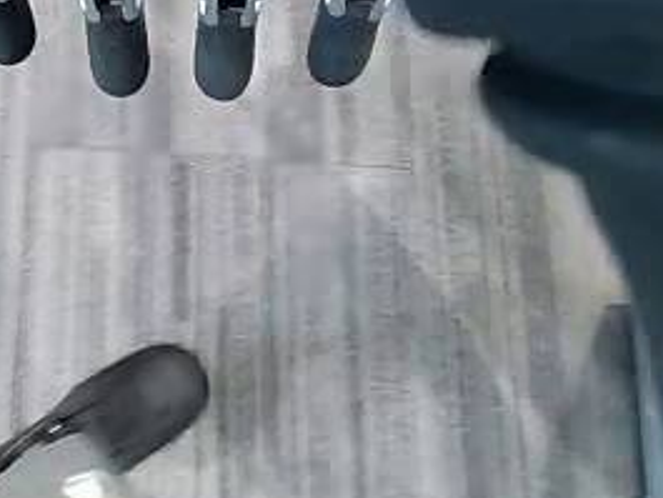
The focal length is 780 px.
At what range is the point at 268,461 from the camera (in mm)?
516

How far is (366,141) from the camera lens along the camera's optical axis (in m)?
0.569

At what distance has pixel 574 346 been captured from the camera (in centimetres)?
58.8

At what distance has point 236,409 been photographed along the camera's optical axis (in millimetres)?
514

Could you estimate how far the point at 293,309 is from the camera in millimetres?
535

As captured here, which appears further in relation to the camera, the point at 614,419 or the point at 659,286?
the point at 614,419

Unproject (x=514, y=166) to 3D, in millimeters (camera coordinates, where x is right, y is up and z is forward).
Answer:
(129, 61, 595)

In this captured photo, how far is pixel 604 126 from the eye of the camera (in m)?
0.066

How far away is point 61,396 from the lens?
0.482 metres

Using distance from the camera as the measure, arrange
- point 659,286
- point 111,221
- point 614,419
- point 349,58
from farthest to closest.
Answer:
point 614,419 > point 111,221 > point 349,58 > point 659,286

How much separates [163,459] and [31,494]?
26.7 cm

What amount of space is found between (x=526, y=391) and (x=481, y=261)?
0.091m

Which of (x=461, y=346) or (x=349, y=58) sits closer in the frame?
(x=349, y=58)

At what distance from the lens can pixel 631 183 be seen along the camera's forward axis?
0.066 meters

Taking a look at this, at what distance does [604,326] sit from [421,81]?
21.2 cm

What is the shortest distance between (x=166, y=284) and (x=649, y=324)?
43.2 cm

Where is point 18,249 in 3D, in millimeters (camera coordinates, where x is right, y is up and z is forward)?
(-202, -1, 485)

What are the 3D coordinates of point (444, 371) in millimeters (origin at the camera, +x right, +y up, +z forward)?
(73, -81, 558)

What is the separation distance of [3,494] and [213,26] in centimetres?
17.2

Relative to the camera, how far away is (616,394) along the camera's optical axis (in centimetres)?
58.6

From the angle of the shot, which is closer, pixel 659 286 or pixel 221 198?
pixel 659 286

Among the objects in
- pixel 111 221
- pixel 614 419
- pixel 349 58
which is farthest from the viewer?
pixel 614 419

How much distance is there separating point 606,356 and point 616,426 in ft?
0.151
